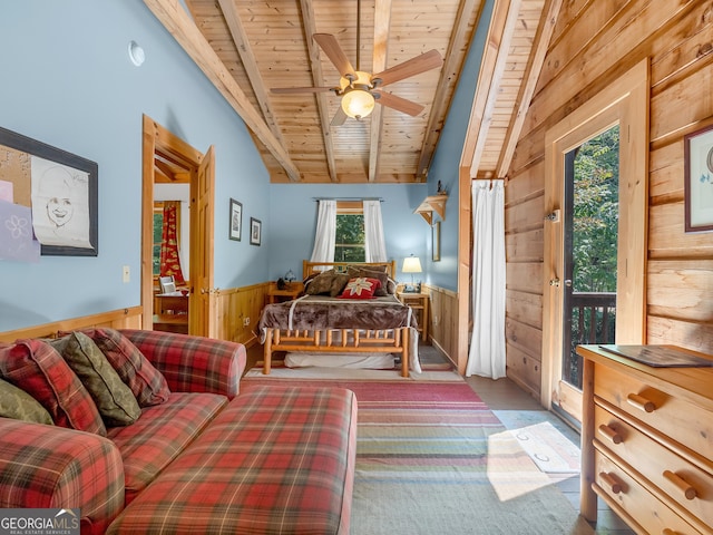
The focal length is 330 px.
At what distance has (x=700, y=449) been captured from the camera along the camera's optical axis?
103 centimetres

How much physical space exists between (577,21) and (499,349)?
2.84 m

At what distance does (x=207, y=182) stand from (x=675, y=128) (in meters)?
3.22

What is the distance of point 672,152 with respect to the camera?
1620mm

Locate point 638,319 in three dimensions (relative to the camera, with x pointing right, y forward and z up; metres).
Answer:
(1.53, 1.81, -0.28)

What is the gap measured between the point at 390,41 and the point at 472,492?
4.06 m

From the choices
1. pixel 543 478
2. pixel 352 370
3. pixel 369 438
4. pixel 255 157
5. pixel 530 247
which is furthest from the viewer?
pixel 255 157

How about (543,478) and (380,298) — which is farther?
(380,298)

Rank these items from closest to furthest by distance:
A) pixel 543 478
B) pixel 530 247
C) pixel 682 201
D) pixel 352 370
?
pixel 682 201
pixel 543 478
pixel 530 247
pixel 352 370

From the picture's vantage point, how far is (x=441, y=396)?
2.94m

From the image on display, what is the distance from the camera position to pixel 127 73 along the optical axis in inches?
88.9

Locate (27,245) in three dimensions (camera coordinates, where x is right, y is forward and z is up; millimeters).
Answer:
(-1557, 1577, 103)

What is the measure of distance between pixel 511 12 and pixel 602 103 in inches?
43.8

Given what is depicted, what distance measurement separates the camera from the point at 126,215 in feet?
7.52

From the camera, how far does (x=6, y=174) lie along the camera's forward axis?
1483 mm

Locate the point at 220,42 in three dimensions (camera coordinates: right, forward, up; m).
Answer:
(-1.45, 3.54, 2.38)

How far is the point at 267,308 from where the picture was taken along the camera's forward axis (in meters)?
3.55

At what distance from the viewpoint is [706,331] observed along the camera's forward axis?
4.79 ft

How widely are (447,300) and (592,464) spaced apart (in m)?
2.62

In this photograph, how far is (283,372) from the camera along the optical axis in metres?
3.56

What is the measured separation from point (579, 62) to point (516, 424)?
2.64 metres

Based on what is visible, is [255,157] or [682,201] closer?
[682,201]

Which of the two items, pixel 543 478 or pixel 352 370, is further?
pixel 352 370
